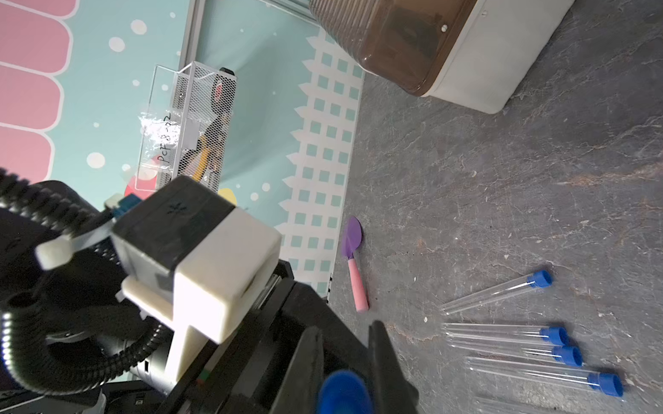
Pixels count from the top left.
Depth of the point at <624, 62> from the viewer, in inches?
Approx. 10.0 in.
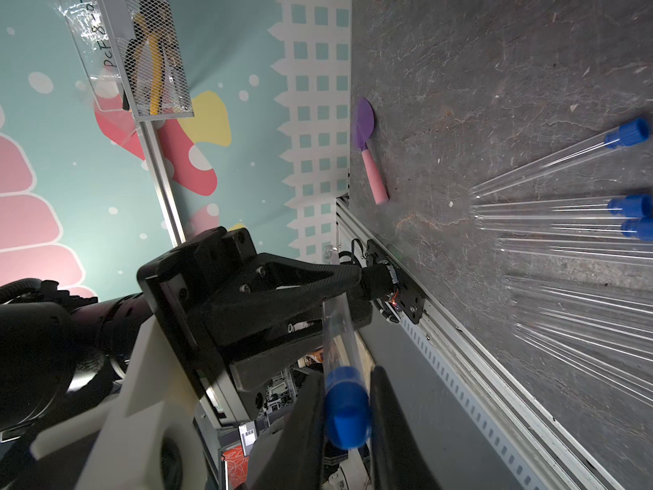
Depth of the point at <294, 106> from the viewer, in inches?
Approx. 25.3 in.
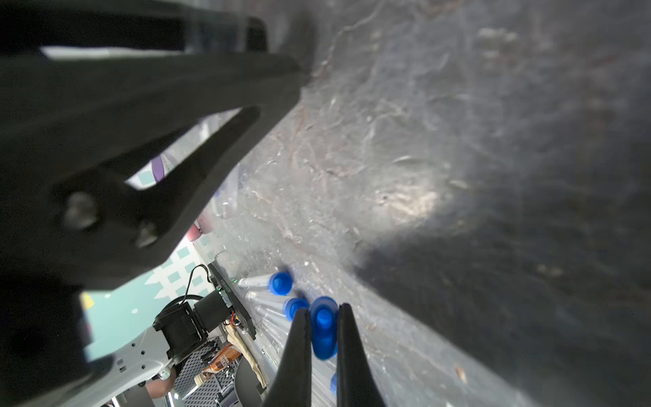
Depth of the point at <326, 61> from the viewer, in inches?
Approx. 2.8 in.
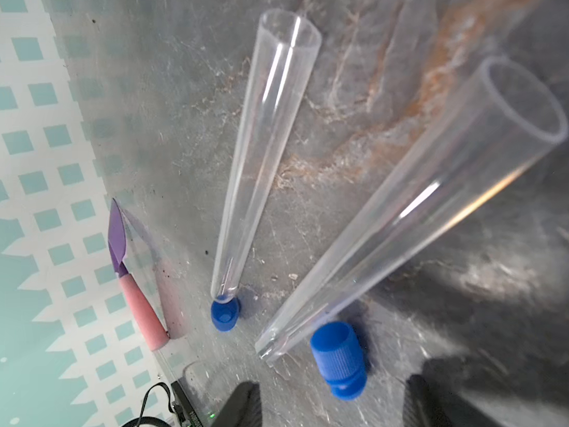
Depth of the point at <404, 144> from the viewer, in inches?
Approx. 2.9 in.
